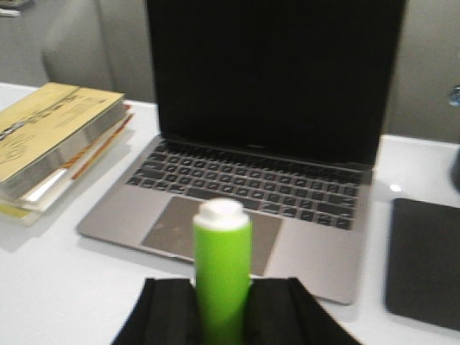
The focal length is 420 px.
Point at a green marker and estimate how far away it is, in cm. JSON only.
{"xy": [222, 226], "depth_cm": 10.1}
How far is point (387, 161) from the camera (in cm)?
54.8
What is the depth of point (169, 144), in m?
0.59
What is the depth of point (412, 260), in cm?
42.4
